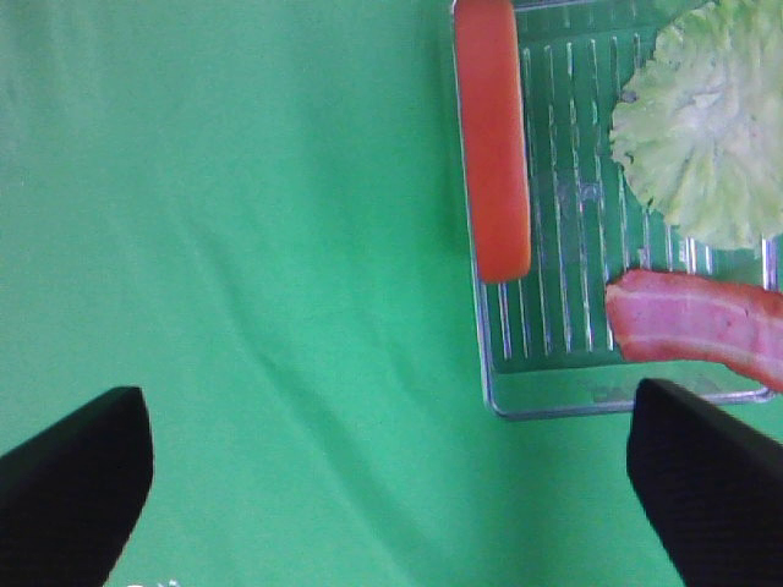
**Question:** What would it take, sideways and vertically, for the arm to point at the lettuce at <697, 119>?
**Answer:** Right by 0.156 m / up by 0.034 m

**Question:** How far ahead, along the approach direction, is the lettuce at <697, 119> from the gripper fingers?
**Answer:** 0.205 m

